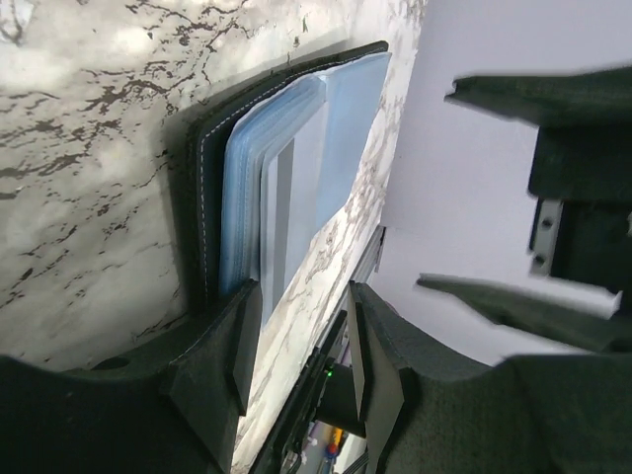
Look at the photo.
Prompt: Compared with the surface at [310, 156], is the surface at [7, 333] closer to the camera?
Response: yes

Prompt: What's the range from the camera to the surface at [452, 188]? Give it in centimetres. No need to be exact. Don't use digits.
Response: fifty-seven centimetres

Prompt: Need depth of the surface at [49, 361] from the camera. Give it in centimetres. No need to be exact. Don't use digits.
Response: eight centimetres

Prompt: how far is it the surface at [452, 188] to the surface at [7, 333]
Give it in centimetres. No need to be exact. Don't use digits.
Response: fifty-seven centimetres

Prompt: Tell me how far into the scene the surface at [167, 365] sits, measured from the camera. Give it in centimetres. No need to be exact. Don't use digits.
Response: seven centimetres

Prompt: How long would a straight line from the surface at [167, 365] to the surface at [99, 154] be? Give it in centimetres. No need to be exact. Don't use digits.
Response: four centimetres

